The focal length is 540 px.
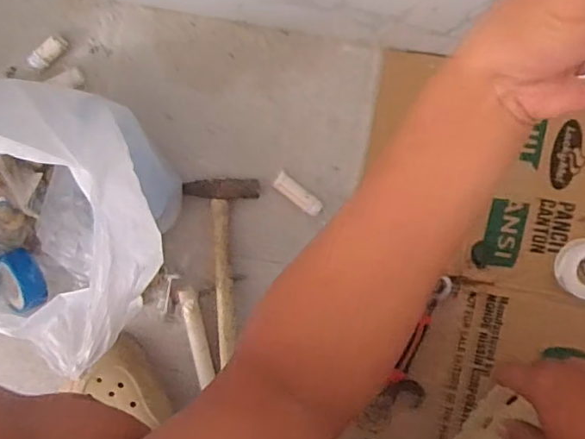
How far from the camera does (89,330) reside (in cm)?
39.6

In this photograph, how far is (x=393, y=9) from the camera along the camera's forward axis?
1.580ft

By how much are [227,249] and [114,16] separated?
0.300 meters

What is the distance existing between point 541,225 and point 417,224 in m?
0.393

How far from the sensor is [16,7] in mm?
586

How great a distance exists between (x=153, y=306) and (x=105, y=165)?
0.231m

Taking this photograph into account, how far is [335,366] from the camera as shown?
33.6 centimetres

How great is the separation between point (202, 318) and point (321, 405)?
0.319m

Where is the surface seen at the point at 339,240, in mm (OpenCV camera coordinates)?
(28, 12, 336)

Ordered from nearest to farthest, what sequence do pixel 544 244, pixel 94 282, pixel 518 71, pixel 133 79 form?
1. pixel 518 71
2. pixel 94 282
3. pixel 133 79
4. pixel 544 244

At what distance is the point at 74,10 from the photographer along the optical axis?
0.592 meters

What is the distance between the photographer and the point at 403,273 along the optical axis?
1.075ft

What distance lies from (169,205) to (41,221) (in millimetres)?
134

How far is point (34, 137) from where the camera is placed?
434 millimetres

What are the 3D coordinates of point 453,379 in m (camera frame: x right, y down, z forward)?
(0.191, 0.192, 0.672)

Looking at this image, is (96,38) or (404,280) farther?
(96,38)

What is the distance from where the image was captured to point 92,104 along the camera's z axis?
1.640 ft

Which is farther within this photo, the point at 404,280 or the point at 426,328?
the point at 426,328

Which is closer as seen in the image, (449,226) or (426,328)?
(449,226)

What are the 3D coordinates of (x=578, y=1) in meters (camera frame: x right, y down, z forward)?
(0.122, -0.094, 0.235)

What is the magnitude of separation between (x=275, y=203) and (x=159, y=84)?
0.190m

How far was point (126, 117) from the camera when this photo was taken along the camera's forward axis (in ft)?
1.683

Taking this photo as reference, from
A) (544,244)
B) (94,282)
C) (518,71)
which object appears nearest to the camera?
(518,71)
